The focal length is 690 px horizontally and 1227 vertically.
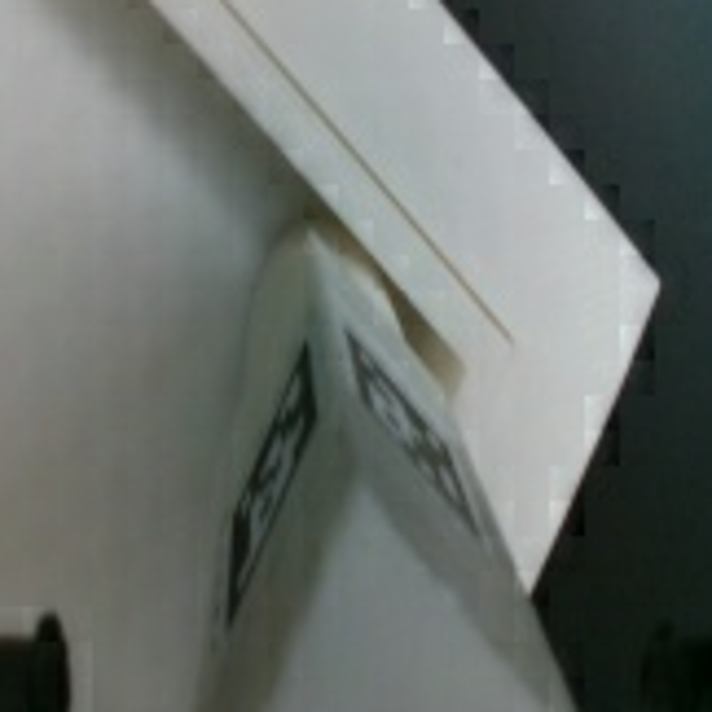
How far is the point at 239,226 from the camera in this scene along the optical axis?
5.89 inches

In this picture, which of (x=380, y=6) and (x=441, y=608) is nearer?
(x=441, y=608)

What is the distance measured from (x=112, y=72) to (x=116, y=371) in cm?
3.7

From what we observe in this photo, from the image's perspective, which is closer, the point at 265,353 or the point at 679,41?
the point at 265,353

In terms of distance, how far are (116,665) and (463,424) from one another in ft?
0.29

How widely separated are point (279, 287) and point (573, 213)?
0.06 meters

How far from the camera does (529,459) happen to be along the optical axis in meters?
0.14

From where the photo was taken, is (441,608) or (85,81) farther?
(85,81)

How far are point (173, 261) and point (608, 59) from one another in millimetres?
98

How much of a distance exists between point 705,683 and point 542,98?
0.298ft

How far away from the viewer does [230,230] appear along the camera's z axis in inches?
5.88

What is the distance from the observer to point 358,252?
13.4 centimetres

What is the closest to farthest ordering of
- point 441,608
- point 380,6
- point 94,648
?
1. point 441,608
2. point 380,6
3. point 94,648

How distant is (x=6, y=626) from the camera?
158 millimetres

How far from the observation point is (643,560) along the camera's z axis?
0.577 ft

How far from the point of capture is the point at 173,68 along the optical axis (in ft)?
0.47

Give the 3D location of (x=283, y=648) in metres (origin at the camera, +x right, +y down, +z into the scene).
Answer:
(-0.007, 0.016, 0.068)

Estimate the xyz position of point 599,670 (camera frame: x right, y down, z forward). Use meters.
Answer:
(0.061, 0.044, 0.180)

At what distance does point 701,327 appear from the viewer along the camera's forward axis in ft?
0.55

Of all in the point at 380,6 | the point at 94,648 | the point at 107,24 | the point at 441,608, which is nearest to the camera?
the point at 441,608

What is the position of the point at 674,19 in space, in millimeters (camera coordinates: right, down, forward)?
(69, -41, 155)

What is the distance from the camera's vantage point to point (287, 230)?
148mm

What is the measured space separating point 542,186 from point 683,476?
73 mm
